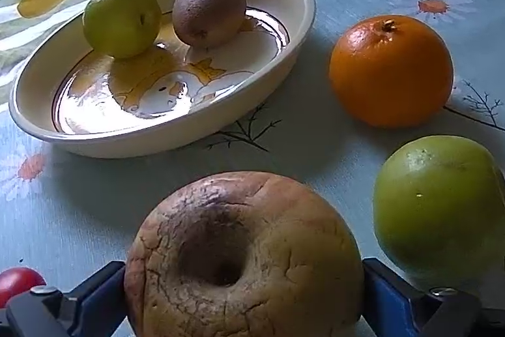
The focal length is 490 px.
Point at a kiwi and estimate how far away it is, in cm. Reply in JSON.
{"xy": [210, 8], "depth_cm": 29.8}
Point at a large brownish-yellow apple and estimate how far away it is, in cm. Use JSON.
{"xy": [242, 273], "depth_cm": 12.5}
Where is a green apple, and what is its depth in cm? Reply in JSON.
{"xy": [441, 194], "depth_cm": 14.7}
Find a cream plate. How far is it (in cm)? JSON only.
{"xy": [79, 100], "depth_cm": 31.0}
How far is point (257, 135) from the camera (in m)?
0.254
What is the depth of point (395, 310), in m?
0.107
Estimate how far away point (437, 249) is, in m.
0.148
